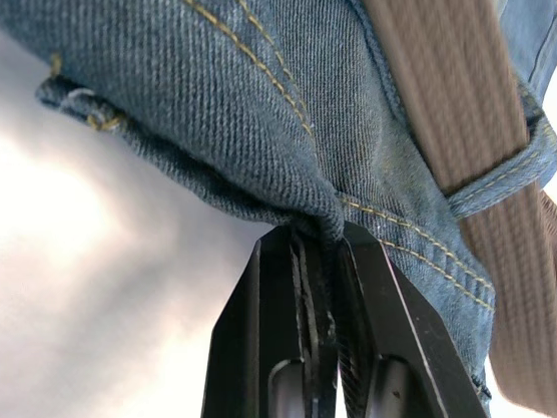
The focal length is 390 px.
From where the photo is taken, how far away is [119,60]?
61 millimetres

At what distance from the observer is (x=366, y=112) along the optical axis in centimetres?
11.2

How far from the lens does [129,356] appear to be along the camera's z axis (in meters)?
0.093

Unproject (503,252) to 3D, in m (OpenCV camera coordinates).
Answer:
(0.081, 0.015, 0.139)

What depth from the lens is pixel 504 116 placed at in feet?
0.389

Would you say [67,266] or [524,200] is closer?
[67,266]

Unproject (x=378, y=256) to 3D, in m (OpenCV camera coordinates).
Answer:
(0.019, 0.009, 0.073)

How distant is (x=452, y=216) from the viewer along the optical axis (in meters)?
0.129

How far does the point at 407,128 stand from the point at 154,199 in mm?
80

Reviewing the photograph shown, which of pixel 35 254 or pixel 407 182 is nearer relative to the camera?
pixel 35 254

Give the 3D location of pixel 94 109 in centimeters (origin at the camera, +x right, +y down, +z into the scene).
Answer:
(-3.1, -1.7, 6.6)

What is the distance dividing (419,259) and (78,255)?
0.090m

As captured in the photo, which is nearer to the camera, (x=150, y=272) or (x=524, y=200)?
(x=150, y=272)

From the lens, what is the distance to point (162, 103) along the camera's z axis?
6.4 cm

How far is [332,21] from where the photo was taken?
0.107 meters

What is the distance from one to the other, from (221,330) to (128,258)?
4.1 cm

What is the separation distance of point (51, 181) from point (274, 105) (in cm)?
4.9

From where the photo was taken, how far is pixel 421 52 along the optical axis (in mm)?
111

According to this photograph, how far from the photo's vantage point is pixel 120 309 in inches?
3.60

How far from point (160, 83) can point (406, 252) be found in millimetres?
80
